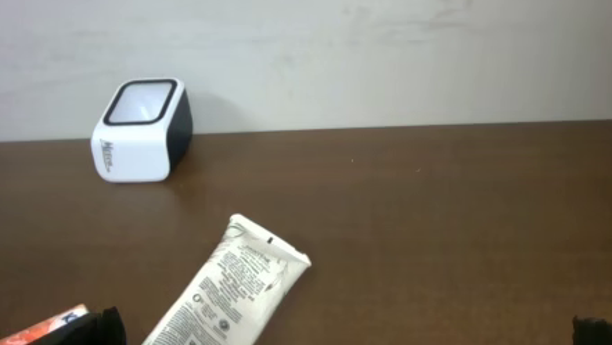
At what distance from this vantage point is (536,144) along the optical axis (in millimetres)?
542

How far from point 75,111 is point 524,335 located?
2.098ft

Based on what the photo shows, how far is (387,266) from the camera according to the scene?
37.0 centimetres

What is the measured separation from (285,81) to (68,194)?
0.978ft

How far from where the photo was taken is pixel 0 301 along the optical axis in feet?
1.246

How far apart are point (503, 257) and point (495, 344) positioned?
0.315 feet

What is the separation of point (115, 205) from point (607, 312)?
0.470 meters

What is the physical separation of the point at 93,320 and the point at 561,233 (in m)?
0.399

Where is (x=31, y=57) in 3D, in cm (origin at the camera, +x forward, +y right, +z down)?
(63.4, -37.1, -15.6)

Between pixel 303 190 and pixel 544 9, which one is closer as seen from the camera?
pixel 303 190

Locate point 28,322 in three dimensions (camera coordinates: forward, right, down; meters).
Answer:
(0.355, -0.211, 0.114)

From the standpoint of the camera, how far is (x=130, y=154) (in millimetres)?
524

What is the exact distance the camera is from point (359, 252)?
0.388 metres

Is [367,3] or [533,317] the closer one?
[533,317]

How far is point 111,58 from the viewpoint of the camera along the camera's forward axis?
2.045 feet

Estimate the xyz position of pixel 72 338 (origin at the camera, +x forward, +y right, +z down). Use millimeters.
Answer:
(83, -42, 30)

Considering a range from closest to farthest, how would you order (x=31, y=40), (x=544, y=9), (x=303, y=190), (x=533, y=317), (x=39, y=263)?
(x=533, y=317), (x=39, y=263), (x=303, y=190), (x=544, y=9), (x=31, y=40)

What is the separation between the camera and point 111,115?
0.550 metres

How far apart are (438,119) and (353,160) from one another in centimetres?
15.6

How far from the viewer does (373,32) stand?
1.870 feet

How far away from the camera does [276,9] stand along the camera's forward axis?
1.865ft

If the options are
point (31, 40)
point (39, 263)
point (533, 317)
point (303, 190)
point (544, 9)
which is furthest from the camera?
point (31, 40)
